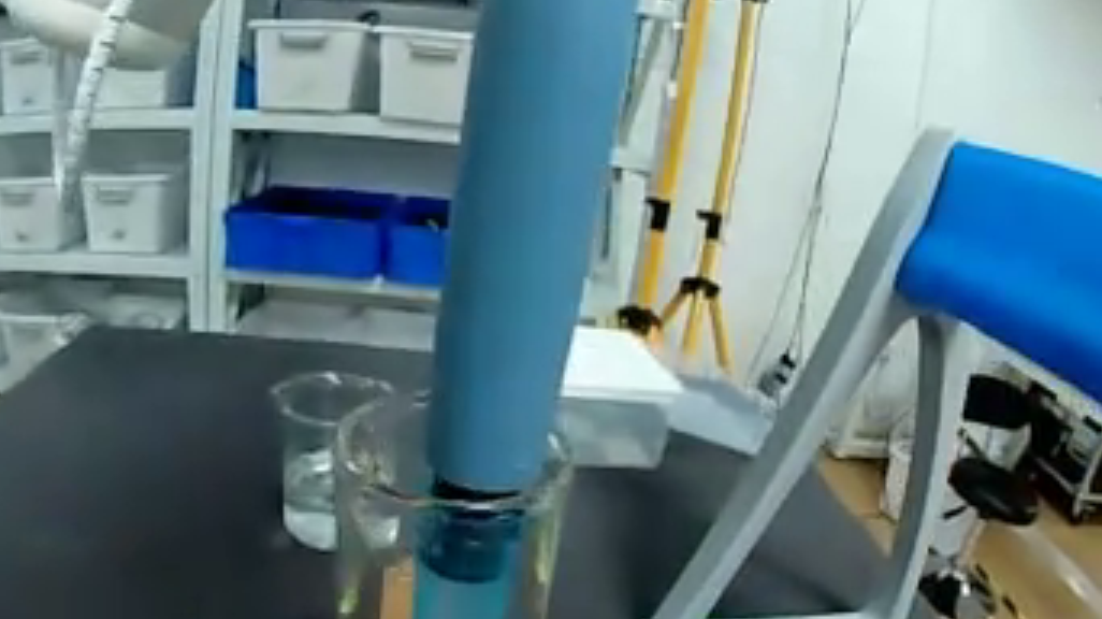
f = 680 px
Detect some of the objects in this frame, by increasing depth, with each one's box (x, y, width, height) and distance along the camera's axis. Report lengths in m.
glass beaker: [271, 371, 122, 180], 0.372 m
white storage bin: [557, 329, 126, 138], 0.468 m
white storage bin: [374, 26, 100, 100], 1.476 m
white storage bin: [251, 19, 120, 94], 1.486 m
white storage bin: [0, 39, 61, 77], 1.514 m
blue storage bin: [383, 197, 68, 90], 1.641 m
blue storage bin: [226, 187, 170, 90], 1.649 m
white storage bin: [81, 171, 106, 84], 1.694 m

